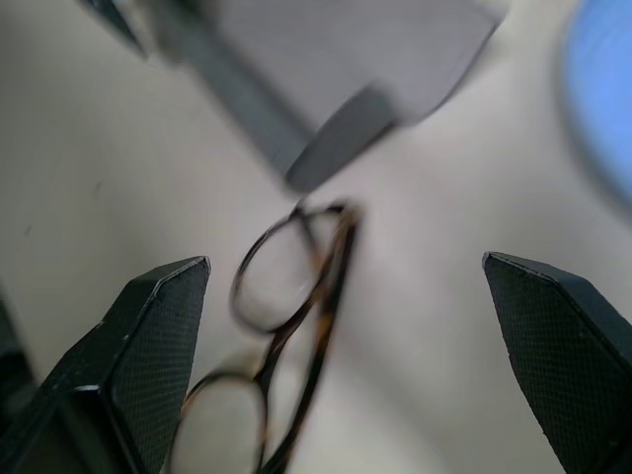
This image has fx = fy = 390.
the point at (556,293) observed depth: 73 mm
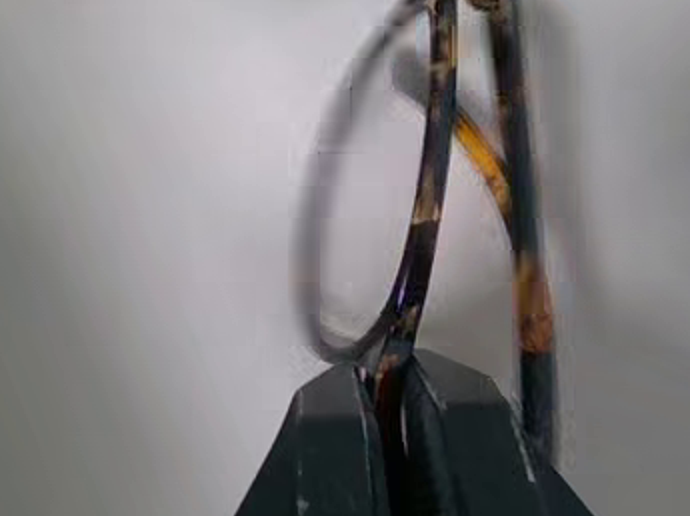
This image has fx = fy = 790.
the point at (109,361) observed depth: 136 mm
